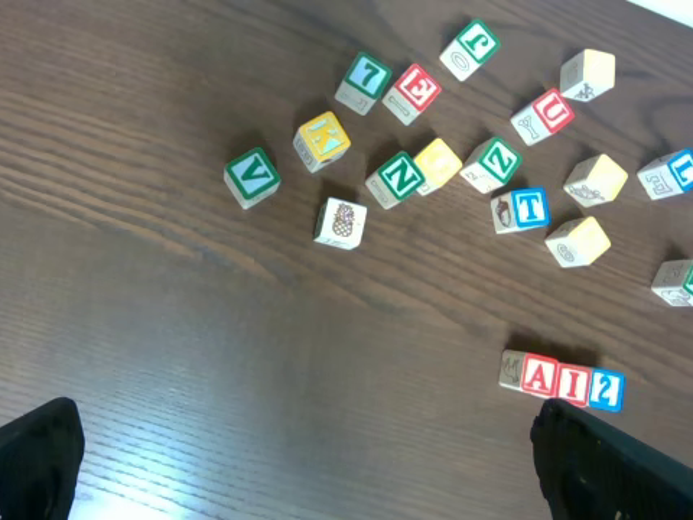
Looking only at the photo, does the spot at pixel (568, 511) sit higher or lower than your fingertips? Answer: Lower.
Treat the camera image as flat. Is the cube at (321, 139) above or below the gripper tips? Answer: Above.
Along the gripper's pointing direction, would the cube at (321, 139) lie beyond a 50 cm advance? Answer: No.
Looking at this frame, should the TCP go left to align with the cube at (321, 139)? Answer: No.
